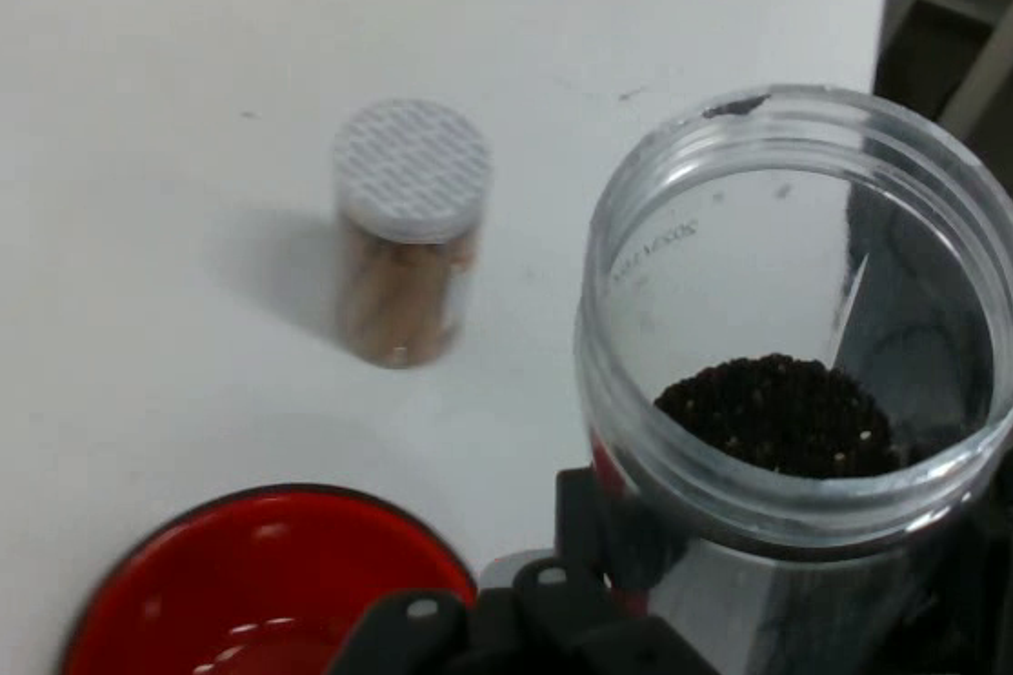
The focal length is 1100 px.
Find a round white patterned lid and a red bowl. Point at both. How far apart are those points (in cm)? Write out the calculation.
Round white patterned lid: pixel (410, 157), depth ≈ 44.2 cm
Red bowl: pixel (208, 637), depth ≈ 43.2 cm
Difference in the image plane ≈ 20.5 cm
Depth difference = 44.2 − 43.2 = 1.0 cm
Total distance = √(difference in the image plane² + depth difference²) = √(20.5² + 1.0²) = 20.5 cm
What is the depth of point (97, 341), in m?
0.500
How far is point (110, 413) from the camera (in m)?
0.485
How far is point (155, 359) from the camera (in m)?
0.502
